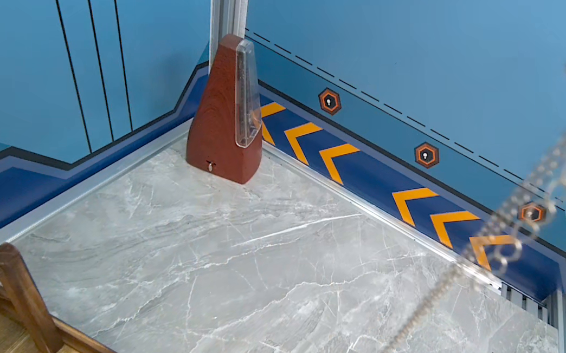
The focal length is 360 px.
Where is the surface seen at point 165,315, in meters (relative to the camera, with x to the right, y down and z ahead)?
(-0.133, 0.154, 0.450)

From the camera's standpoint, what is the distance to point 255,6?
0.661m

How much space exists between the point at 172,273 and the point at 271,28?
0.411m

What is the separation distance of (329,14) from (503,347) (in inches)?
21.58

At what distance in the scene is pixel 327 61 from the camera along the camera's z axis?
2.060ft

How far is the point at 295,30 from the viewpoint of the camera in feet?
2.088

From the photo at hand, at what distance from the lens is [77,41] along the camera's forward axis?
0.508 metres

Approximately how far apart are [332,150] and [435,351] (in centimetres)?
38.5

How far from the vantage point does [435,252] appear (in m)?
0.585

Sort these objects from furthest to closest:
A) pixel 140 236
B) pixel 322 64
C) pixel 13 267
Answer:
pixel 322 64, pixel 140 236, pixel 13 267

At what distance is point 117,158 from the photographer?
635 mm

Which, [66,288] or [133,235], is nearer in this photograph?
[66,288]

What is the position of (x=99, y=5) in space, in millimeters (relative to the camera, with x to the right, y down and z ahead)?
(-215, -193, 510)

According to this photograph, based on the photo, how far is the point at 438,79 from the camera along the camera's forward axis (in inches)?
20.98

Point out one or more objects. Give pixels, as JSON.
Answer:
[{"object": "necklace", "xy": [544, 172]}]

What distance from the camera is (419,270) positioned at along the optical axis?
54.9 centimetres

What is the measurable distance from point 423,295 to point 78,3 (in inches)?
22.39

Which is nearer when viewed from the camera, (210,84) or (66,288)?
(66,288)
